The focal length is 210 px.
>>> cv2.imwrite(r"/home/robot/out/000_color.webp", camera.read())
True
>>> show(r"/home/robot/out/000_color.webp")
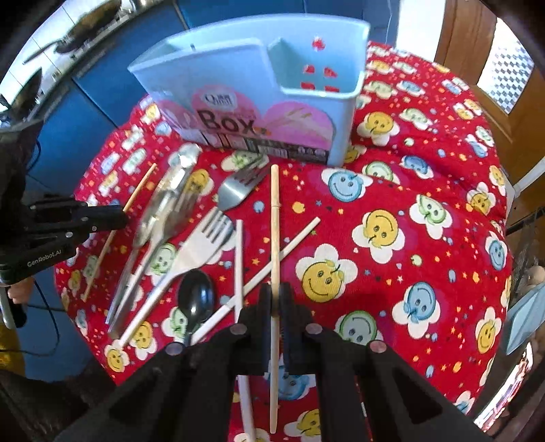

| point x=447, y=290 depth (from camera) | 11.1 centimetres |
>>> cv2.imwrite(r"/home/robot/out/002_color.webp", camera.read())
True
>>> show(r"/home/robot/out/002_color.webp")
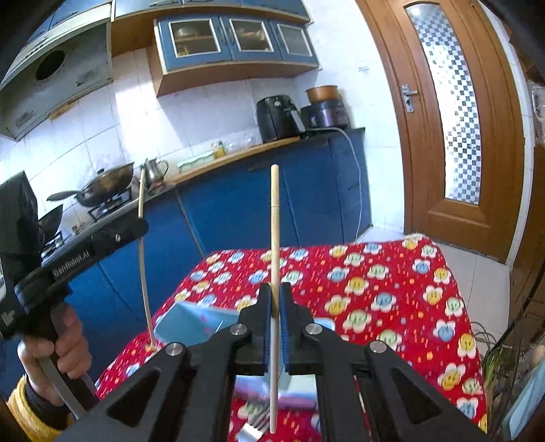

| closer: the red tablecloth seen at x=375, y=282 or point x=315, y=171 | the red tablecloth seen at x=375, y=282 |
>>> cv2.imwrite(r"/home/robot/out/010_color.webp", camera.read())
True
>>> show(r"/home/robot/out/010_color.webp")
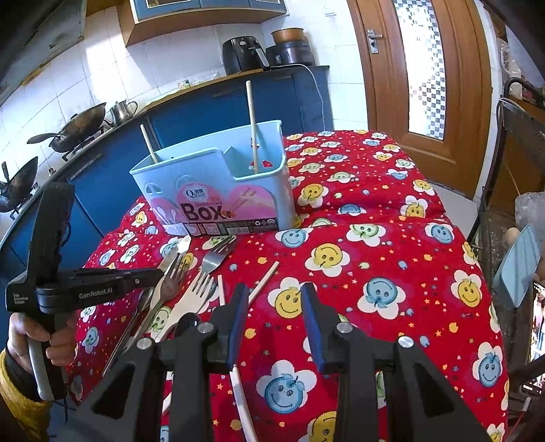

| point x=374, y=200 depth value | 24.0 centimetres |
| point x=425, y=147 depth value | 101.1 centimetres |
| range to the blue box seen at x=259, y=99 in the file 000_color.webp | 11.4 centimetres |
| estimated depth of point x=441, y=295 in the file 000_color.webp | 11.1 centimetres |
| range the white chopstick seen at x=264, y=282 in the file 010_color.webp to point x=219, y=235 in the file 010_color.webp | 10.3 centimetres |
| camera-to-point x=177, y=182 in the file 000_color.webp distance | 18.0 centimetres |
